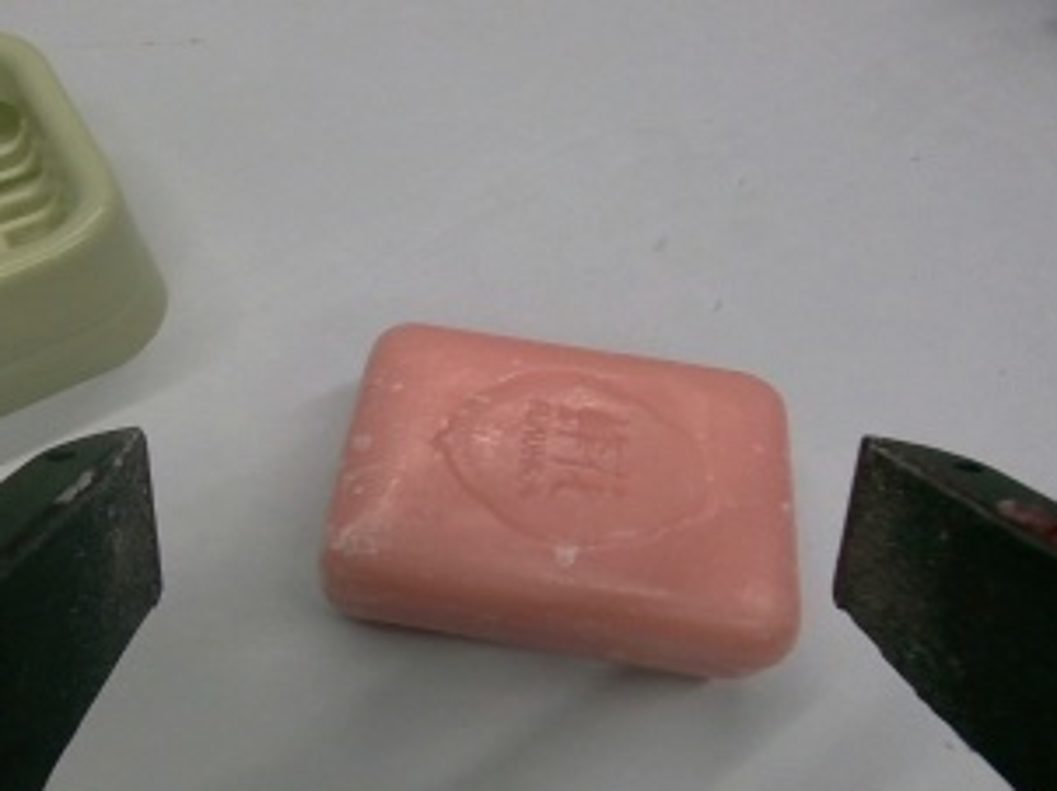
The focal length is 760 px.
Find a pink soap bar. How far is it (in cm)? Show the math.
Position in the image: (561, 516)
Opposite edges: (345, 462), (791, 536)
Span in the image = √((791 - 345)² + (536 - 462)²) = 452 px
Physical span ≈ 7.4 cm
Distance = focal length × physical span / span in the image = 760 × 7.4 / 452 = 12.4 cm
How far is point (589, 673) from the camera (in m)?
0.136
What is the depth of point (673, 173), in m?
0.208
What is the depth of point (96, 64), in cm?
22.4
